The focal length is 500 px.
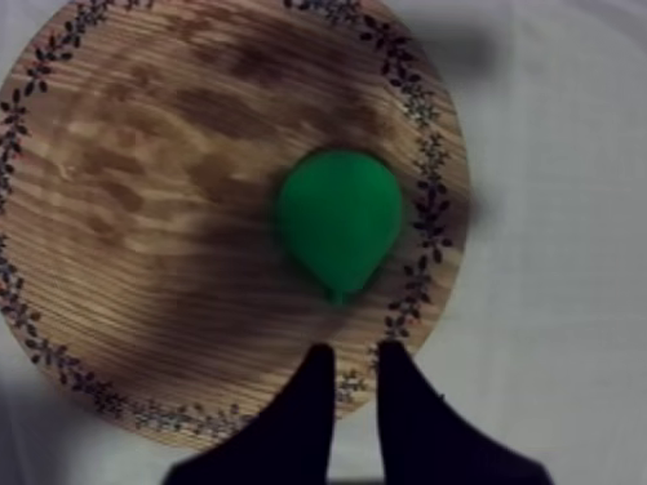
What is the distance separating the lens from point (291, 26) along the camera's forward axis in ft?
0.886

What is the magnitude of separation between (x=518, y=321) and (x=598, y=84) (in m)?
0.175

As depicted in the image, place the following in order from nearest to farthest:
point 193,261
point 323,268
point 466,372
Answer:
point 323,268
point 193,261
point 466,372

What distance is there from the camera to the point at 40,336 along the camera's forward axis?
0.274 m

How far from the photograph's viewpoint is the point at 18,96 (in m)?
0.256

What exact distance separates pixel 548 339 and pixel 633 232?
0.336ft

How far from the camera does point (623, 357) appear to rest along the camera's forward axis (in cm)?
32.9

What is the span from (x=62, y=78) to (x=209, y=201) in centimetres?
12.0

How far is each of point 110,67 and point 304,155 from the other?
12.9 centimetres

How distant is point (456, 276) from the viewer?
29.4 centimetres

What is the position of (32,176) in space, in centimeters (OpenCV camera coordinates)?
(-17.6, -4.0, 26.5)

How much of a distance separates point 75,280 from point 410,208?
206mm

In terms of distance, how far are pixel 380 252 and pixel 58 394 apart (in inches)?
8.96

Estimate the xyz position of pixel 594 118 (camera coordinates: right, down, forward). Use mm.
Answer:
(183, -86, 299)

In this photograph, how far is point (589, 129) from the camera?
0.985 ft

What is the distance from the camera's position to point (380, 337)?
296mm

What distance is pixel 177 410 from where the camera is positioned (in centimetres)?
28.9

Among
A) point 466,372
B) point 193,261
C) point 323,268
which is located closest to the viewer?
point 323,268

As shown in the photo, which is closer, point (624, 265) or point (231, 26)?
point (231, 26)

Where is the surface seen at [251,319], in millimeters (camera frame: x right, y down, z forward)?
(-43, 45, 294)

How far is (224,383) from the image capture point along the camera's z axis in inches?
11.53

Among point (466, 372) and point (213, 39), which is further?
point (466, 372)

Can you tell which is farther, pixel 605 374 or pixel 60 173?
pixel 605 374
